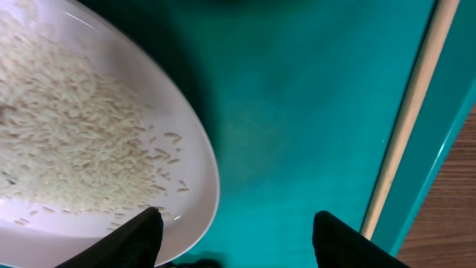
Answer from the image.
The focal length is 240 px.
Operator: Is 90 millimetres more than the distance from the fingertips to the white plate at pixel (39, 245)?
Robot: no
